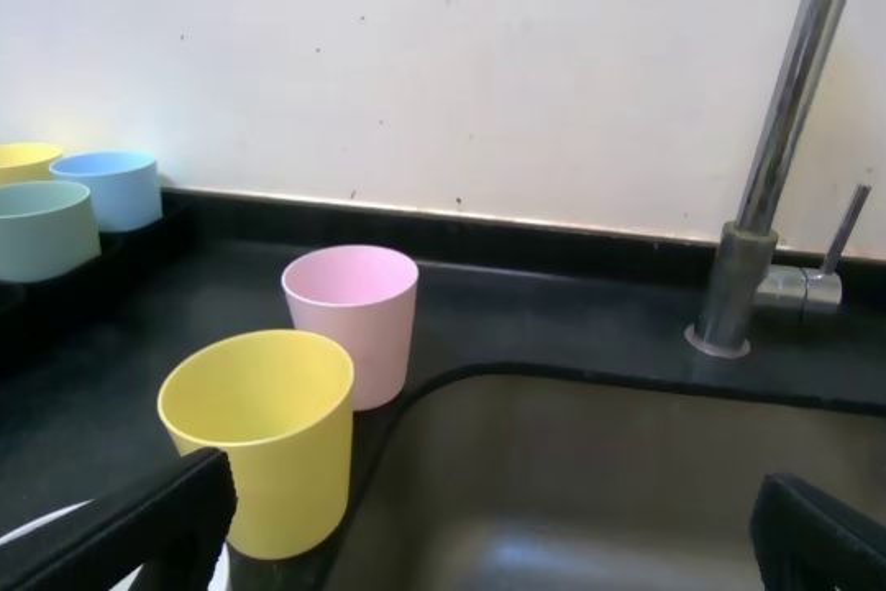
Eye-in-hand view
Measured horizontally, which is nearer the left border of the photo: the yellow cup at pixel (x=256, y=401) or the faucet?
The yellow cup.
If the camera were centred on the yellow cup at pixel (x=256, y=401) and should pan to centre the faucet, which pan direction would be an error, right or left?
Left.
Working up from the photo's lower edge, would the yellow cup at pixel (x=256, y=401) be met later than the faucet?
No.
